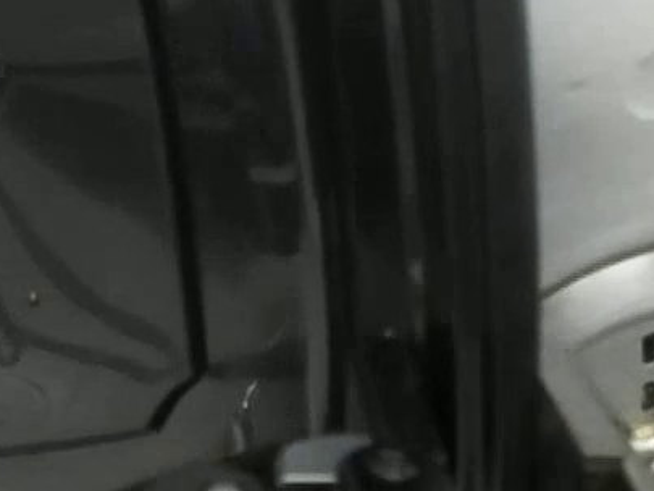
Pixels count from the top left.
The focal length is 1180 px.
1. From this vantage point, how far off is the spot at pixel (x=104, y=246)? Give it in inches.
about 7.3 in
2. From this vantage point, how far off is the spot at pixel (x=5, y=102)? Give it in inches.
about 6.9 in
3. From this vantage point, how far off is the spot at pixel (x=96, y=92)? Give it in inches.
about 6.9 in
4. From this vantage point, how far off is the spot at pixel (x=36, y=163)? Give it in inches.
about 7.1 in
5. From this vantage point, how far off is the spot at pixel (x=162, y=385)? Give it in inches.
about 7.7 in
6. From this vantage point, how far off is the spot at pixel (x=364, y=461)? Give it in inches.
about 5.1 in
